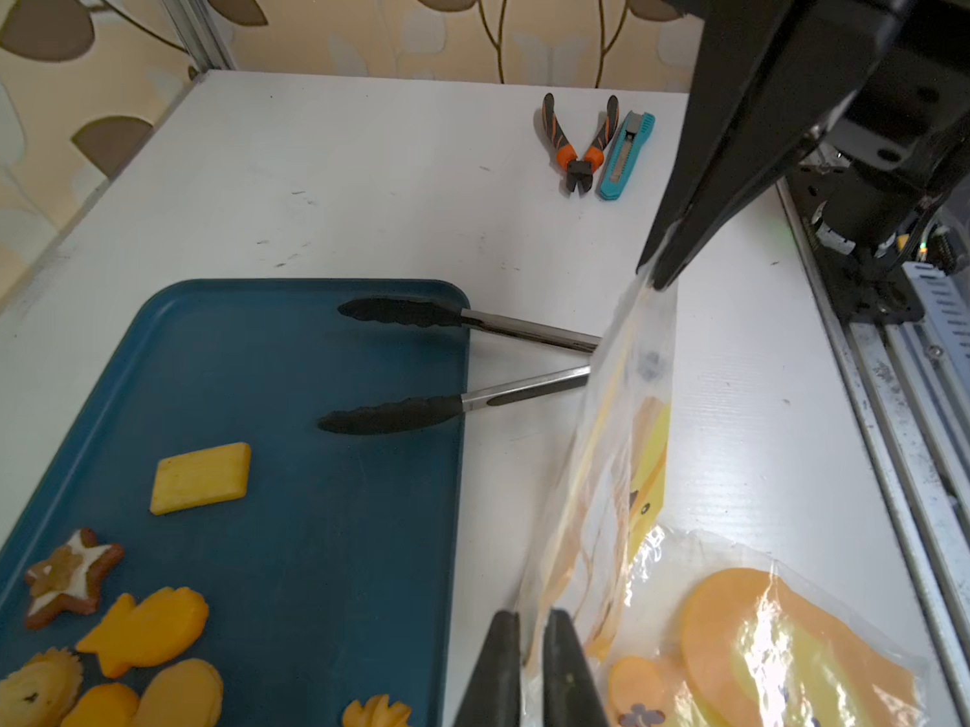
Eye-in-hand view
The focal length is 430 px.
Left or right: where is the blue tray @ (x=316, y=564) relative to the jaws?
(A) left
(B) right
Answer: A
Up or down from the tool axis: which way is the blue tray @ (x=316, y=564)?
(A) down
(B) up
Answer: A
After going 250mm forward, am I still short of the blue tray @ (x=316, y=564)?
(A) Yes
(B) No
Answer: B
